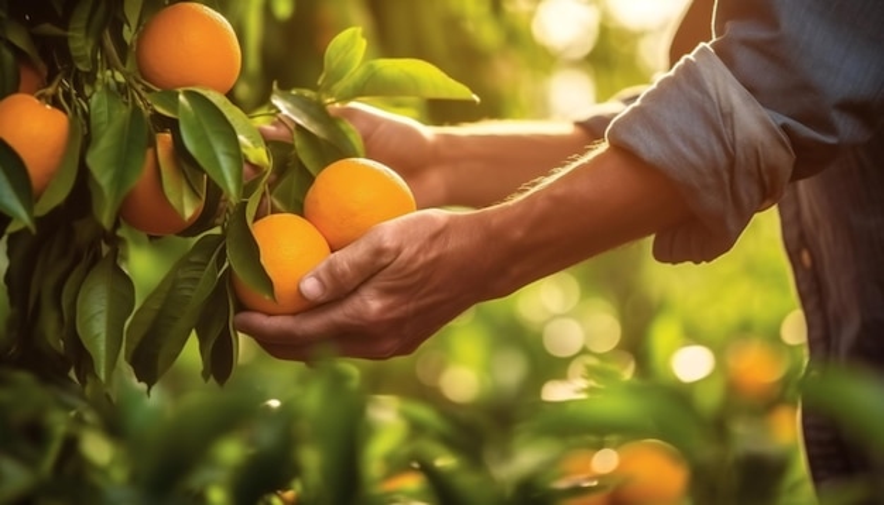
the shirt sleeve at pixel 708,154 breadth	0.5 feet
the shirt sleeve at pixel 708,154 range from camera	5.2 feet
